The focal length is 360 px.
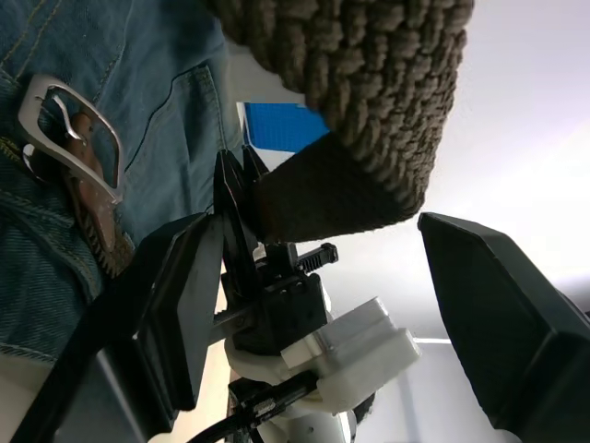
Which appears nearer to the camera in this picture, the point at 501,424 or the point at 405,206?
the point at 501,424

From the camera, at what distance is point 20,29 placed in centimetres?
10.5

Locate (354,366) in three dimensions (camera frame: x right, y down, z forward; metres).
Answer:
(0.024, 0.060, 0.149)

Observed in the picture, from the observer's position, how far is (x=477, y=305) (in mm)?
73

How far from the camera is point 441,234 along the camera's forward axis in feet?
0.287

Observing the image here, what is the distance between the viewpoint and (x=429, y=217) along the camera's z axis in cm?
8.9

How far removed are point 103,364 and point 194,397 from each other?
0.89 inches

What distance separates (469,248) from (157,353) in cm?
6.4

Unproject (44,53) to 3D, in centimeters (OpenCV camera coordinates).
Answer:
(-8.0, -5.3, 11.4)

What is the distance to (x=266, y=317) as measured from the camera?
0.504ft

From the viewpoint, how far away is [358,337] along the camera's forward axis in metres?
0.158

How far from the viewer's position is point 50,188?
0.114 m

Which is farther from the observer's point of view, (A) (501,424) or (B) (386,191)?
(B) (386,191)

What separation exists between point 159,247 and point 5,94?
7.7cm

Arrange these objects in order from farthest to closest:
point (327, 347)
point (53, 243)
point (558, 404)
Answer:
point (327, 347)
point (53, 243)
point (558, 404)

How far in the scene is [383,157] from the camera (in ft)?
0.261

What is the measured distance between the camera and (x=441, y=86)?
0.074 metres

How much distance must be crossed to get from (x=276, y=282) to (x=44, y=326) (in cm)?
8.6

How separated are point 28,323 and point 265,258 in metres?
0.091

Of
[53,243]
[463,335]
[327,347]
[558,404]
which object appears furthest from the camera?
[327,347]

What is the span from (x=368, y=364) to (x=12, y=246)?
0.133 m

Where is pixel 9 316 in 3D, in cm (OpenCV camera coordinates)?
(-8.4, 2.8, 10.5)
